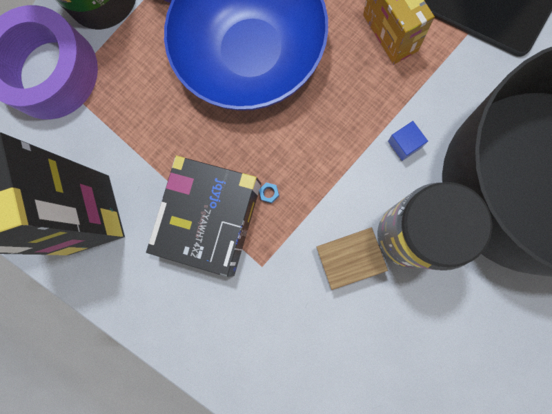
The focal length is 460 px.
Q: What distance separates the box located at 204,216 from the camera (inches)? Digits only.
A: 18.3
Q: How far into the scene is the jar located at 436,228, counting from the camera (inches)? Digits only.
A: 13.4
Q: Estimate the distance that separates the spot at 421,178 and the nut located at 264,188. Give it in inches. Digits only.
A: 6.6
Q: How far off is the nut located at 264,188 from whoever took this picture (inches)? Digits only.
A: 19.5
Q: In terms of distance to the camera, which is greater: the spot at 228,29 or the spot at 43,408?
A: spot at 228,29
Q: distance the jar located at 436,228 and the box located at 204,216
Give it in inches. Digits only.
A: 9.0
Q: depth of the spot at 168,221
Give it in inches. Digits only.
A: 18.4
